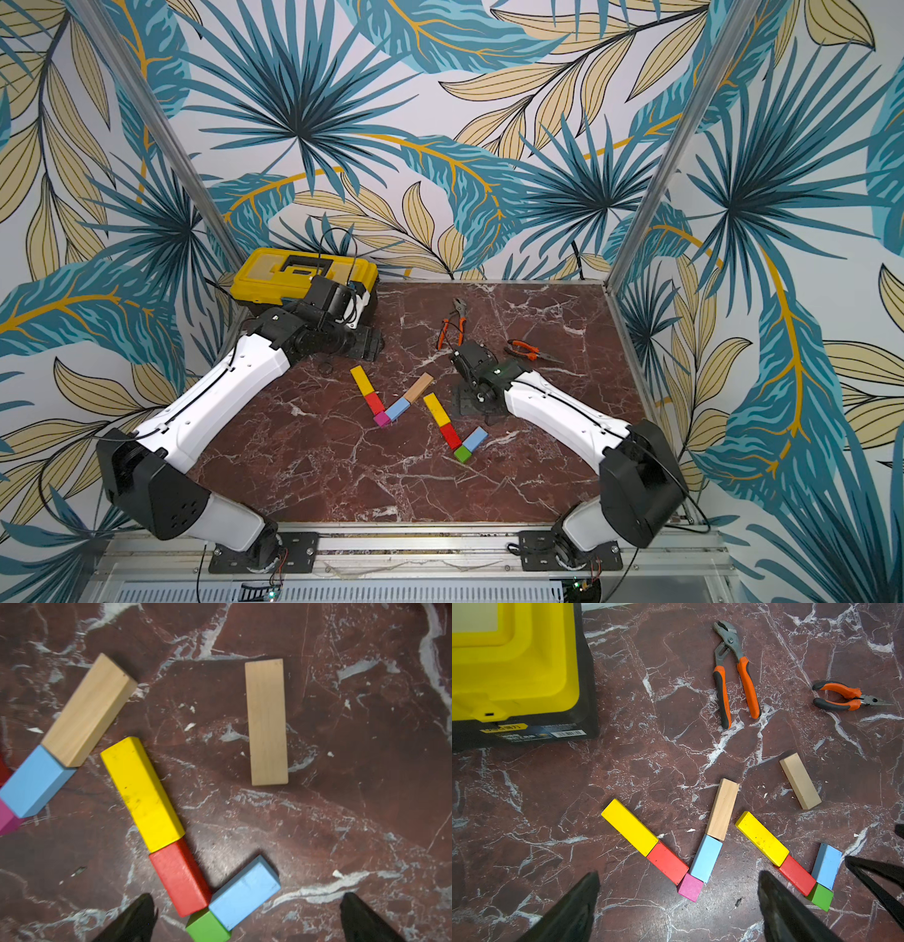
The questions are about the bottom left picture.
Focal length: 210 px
### Before grasping the loose plain-wood bar near (266, 722), what lateral and vertical alignment move is needed?
right: 0.6 in / up: 2.2 in

### how much further does the gripper need to advance to be level with the green cube near (208, 931)
about 1.9 in

### distance left right from fingers to the light-blue block near (244, 892)?
left: 0.1 in

